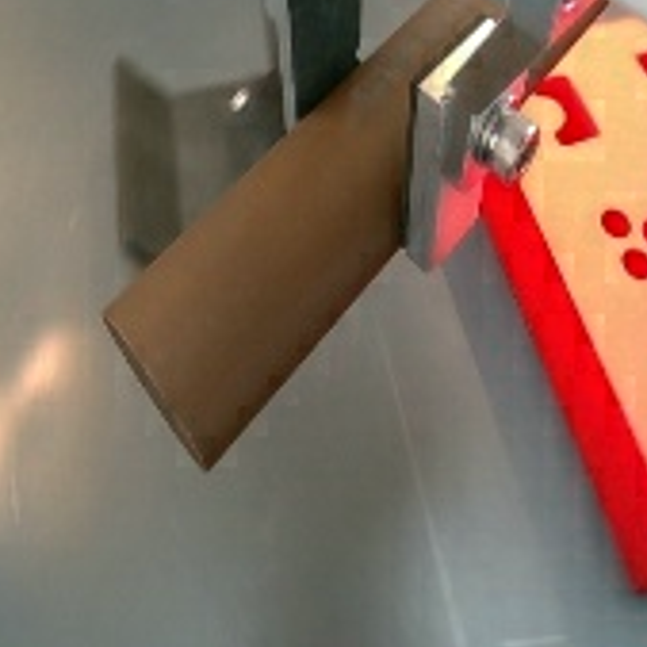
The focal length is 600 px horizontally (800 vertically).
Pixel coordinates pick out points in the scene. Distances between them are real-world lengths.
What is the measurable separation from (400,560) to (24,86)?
355 mm

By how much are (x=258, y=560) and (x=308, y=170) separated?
186 mm

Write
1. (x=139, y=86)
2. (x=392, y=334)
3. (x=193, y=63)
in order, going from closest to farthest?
(x=392, y=334)
(x=139, y=86)
(x=193, y=63)

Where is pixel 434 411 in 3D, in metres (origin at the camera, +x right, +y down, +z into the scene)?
(0.058, 0.034, 0.309)

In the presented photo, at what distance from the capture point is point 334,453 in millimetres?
301

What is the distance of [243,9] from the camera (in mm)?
454

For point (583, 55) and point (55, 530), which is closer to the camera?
point (55, 530)

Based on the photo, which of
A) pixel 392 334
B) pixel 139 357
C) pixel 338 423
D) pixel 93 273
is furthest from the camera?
pixel 93 273

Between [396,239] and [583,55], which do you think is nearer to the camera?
[396,239]

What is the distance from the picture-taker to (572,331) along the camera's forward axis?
0.921 ft

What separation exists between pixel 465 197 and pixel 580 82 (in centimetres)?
25.2

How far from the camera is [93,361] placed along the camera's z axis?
12.96 inches

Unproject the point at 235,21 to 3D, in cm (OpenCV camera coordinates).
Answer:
(-6.7, -17.3, 44.8)

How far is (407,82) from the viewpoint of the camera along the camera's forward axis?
0.144 metres

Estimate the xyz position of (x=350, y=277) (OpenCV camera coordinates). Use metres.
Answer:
(0.006, -0.008, 0.135)

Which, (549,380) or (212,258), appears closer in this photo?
(212,258)

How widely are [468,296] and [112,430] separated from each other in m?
0.199

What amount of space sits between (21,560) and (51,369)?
0.252ft

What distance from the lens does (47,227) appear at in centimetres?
37.0

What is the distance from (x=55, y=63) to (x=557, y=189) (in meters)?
0.354

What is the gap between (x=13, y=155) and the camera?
0.396 m

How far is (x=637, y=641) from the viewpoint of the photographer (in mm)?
259

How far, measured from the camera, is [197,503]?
0.294 meters
